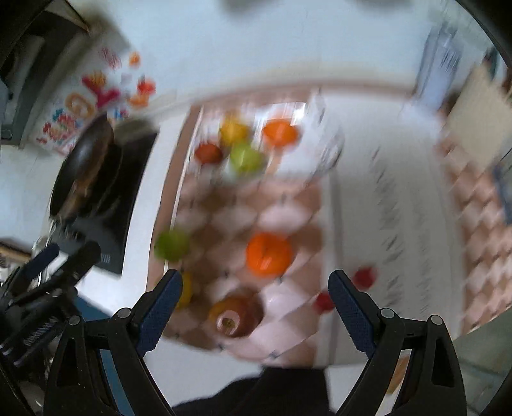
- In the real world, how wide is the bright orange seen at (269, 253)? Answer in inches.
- approximately 2.4 in
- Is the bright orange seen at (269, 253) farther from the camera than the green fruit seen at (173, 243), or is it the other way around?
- the green fruit
